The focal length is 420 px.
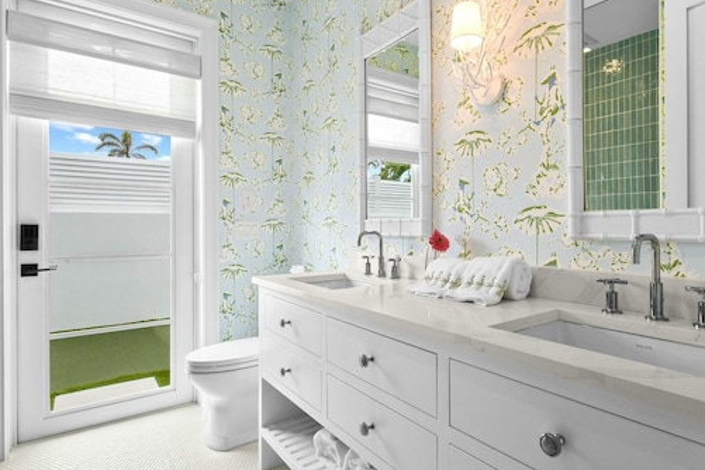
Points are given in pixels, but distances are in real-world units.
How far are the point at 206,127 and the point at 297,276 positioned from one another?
1.27m

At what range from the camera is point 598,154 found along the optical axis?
1210 millimetres

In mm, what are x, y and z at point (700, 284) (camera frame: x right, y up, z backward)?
(867, -125, -993)

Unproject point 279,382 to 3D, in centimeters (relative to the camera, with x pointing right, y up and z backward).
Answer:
(-31, -63, -180)

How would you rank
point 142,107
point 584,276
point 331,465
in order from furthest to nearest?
point 142,107 > point 331,465 > point 584,276

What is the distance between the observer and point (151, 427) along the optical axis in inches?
95.5

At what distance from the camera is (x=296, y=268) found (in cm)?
266

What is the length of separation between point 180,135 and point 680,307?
2623 millimetres

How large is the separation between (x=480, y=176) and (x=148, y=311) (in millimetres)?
2137

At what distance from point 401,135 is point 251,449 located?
5.78 feet

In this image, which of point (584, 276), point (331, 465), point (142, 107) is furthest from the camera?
point (142, 107)

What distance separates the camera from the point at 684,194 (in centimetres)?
102

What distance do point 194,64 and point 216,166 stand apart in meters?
0.63

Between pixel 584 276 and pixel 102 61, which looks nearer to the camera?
pixel 584 276

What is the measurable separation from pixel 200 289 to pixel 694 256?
2.51 metres

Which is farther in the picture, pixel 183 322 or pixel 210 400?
pixel 183 322

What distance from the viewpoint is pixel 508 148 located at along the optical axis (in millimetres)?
1470

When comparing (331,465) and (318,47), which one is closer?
(331,465)

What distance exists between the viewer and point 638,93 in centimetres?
111

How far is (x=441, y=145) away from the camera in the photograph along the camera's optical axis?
176 centimetres

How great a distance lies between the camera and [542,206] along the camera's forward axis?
4.47 ft

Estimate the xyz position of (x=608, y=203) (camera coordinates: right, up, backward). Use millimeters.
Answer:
(752, 92, -1186)

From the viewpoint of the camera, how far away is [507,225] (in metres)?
1.48
